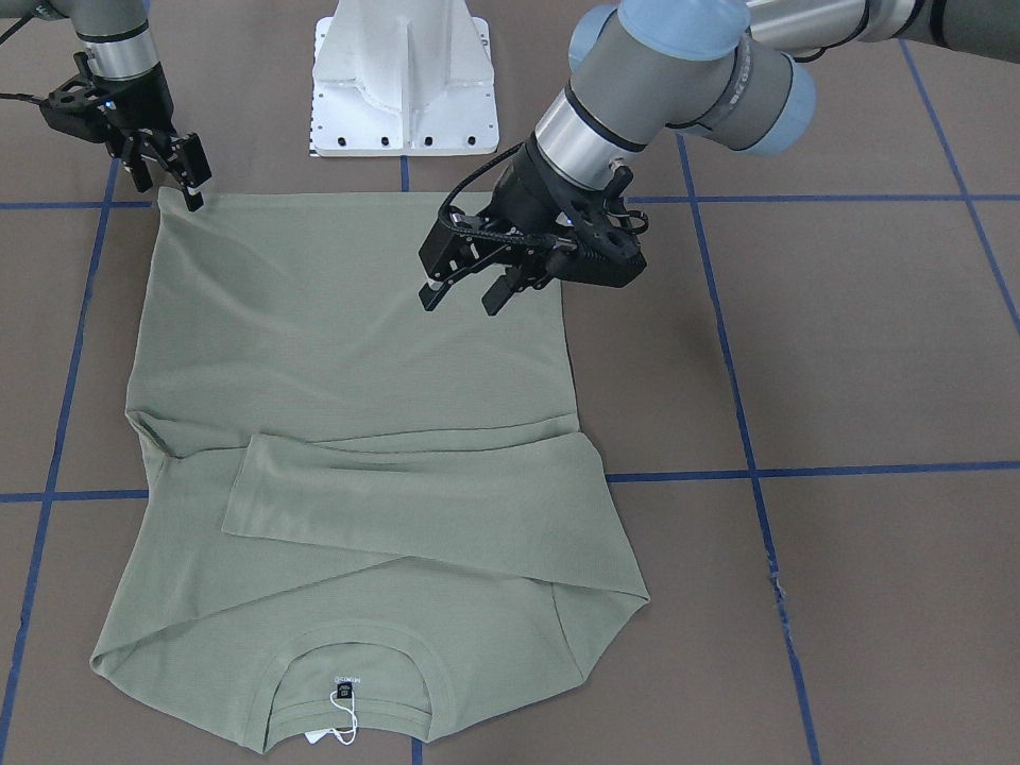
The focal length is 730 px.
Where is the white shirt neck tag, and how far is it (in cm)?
(345, 737), 72.3 cm
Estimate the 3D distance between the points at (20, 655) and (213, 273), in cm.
47.5
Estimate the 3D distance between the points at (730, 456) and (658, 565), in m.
0.164
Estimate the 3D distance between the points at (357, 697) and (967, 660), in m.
0.643
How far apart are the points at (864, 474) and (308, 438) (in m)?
0.651
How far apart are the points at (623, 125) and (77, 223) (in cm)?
76.6
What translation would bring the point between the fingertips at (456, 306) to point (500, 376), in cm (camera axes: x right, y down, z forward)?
5.3, 6.3, 19.7
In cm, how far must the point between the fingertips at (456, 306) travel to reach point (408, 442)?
21.6
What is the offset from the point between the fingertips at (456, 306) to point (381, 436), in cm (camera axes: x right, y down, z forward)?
-8.7, 13.2, 16.0
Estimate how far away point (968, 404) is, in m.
0.906
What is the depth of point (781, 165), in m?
1.061
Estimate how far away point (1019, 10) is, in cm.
67.1
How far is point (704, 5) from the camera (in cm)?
45.3
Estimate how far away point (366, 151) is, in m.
1.021
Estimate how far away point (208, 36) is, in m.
1.117
